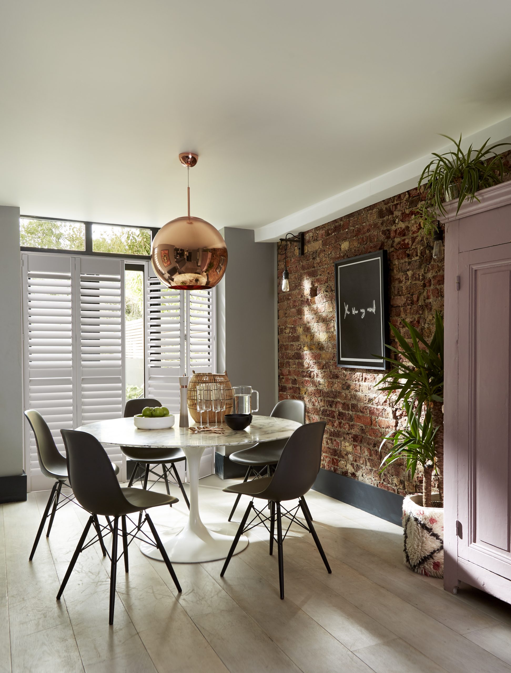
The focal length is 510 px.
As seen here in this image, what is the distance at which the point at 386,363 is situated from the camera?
369 centimetres

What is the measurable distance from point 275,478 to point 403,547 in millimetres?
1085

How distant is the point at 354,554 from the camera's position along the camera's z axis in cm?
311

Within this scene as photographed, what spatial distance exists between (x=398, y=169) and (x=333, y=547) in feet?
8.15

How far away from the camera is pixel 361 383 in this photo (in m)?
3.97

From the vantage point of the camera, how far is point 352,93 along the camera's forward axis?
2.40m

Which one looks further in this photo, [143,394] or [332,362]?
[143,394]

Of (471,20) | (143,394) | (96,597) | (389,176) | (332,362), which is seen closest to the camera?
(471,20)

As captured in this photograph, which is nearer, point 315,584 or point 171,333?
point 315,584

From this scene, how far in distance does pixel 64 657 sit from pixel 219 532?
4.74 ft

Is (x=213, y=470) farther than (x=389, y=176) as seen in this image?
Yes

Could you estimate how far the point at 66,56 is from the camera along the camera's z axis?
2068 millimetres

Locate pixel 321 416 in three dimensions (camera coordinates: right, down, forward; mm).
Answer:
(579, 700, 4492)

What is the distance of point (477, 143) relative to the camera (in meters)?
2.83

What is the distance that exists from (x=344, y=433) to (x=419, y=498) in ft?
3.77

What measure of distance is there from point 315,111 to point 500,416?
1724 millimetres

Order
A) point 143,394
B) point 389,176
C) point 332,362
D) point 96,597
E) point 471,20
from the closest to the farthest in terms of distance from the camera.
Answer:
1. point 471,20
2. point 96,597
3. point 389,176
4. point 332,362
5. point 143,394

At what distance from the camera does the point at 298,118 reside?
2.65m

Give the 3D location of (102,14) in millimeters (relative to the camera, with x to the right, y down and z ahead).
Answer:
(-539, -1139, 1808)

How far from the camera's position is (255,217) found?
464cm

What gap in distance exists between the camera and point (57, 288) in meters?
4.62

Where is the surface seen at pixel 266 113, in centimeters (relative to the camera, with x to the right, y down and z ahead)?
(6, -113, 259)

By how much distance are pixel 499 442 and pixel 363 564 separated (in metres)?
1.13
